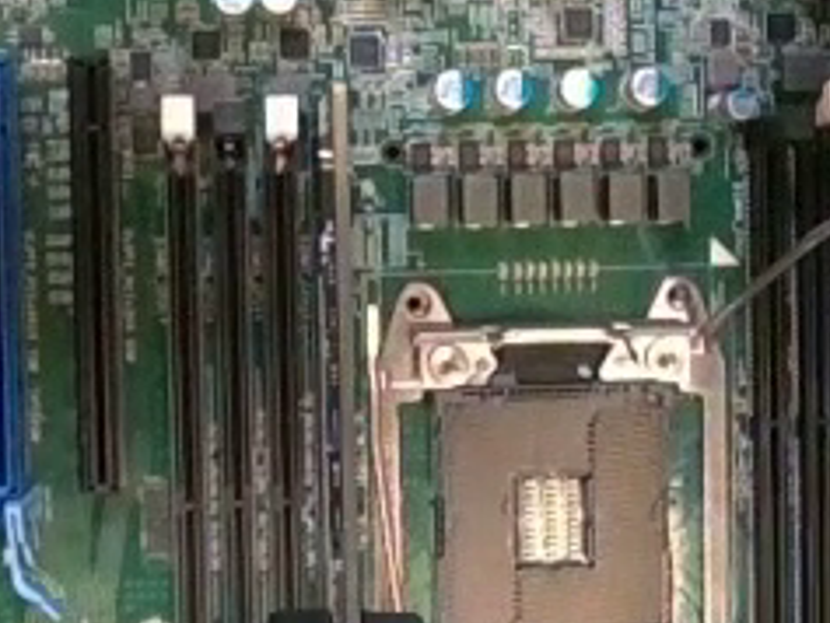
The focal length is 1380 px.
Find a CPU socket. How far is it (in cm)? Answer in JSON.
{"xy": [537, 505], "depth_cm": 29.5}
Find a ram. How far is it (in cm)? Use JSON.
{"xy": [344, 393], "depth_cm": 28.9}
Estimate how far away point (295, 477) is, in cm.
29.2
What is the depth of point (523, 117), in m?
0.294
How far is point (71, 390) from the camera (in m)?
0.292
